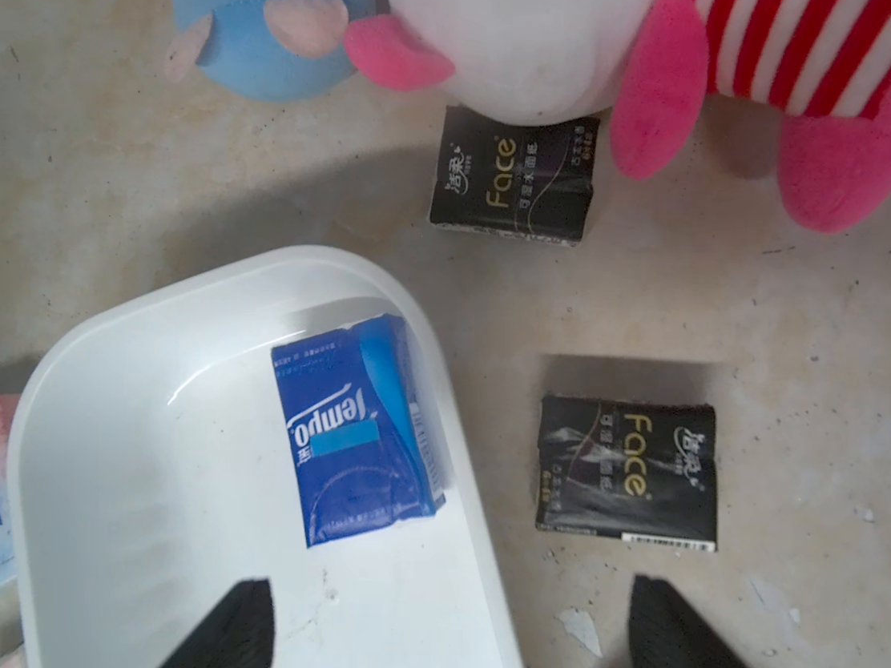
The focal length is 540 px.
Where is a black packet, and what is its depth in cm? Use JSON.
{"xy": [514, 173], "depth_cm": 21.1}
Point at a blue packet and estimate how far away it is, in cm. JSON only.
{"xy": [364, 467], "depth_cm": 19.7}
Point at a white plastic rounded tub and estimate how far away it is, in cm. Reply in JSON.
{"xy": [151, 464], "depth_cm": 24.2}
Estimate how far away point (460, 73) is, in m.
0.18
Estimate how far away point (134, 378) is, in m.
0.23
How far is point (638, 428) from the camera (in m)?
0.19
